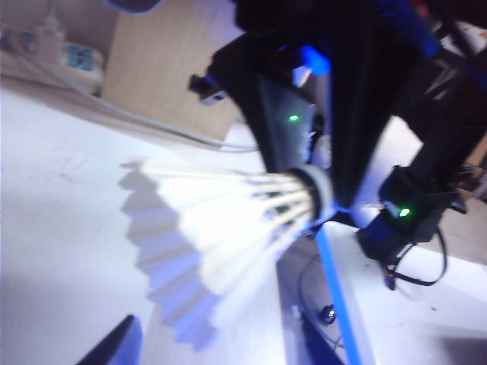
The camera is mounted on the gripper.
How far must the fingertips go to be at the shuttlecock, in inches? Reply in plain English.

The shuttlecock is located 1.0 inches from the end effector's fingertips.

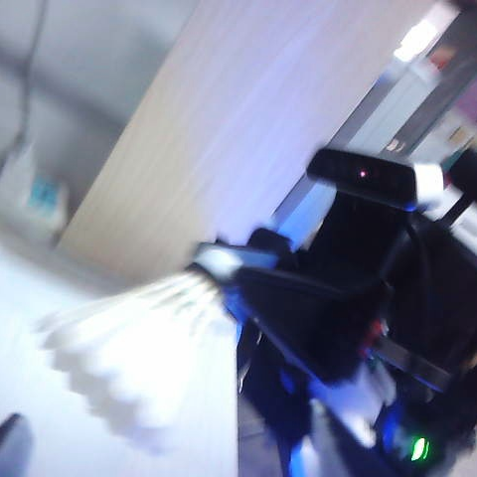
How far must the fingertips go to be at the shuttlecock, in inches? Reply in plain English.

The shuttlecock is located 2.4 inches from the end effector's fingertips.

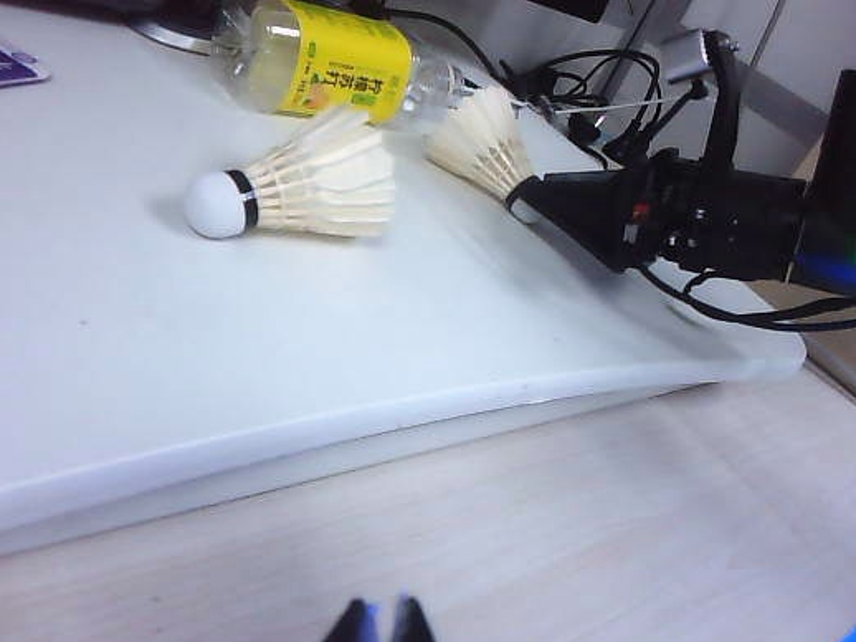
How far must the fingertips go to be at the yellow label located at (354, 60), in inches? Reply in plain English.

The yellow label located at (354, 60) is located 16.0 inches from the end effector's fingertips.

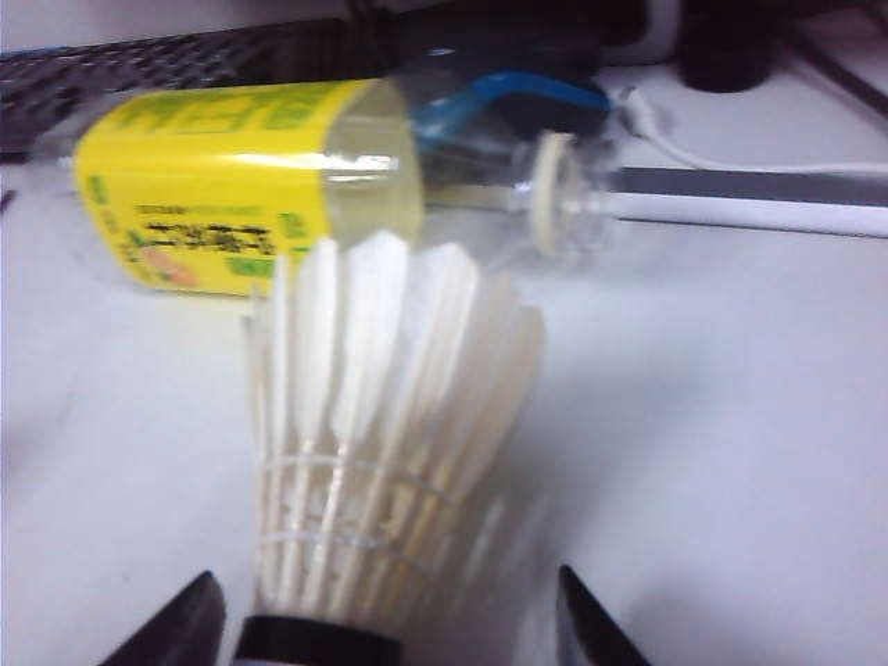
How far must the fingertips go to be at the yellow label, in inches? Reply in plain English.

The yellow label is located 4.8 inches from the end effector's fingertips.

